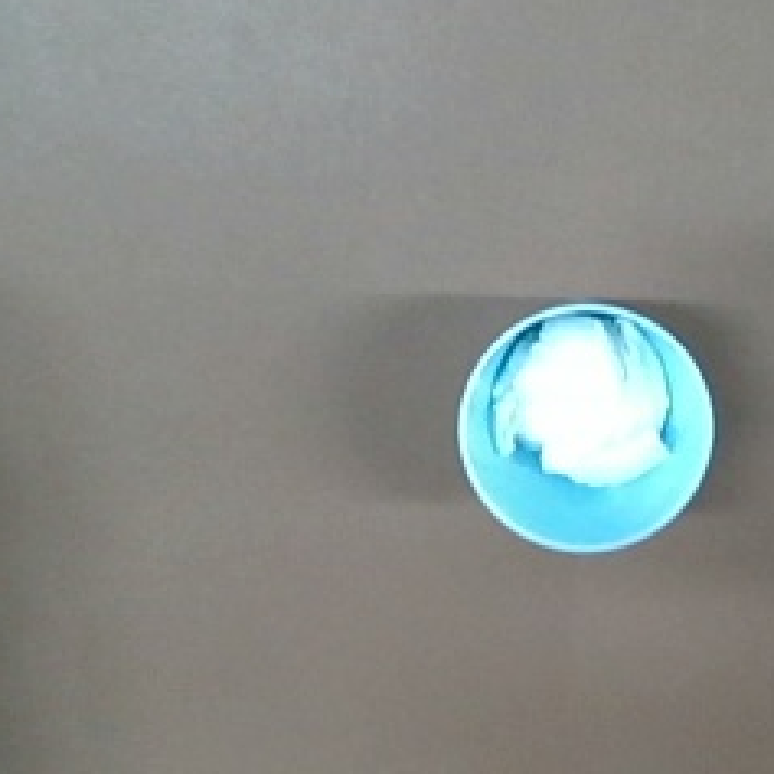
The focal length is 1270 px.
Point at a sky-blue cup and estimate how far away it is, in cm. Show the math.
Position in the image: (566, 517)
Opposite edges: (458, 429), (713, 429)
Apparent size = 713 - 458 = 255 px
Real size ≈ 8.1 cm
Distance from the camera = focal length · real size / apparent size = 1270 · 8.1 / 255 = 40.3 cm
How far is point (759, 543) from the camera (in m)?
0.480
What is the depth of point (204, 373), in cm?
46.3
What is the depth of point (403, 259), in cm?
45.1
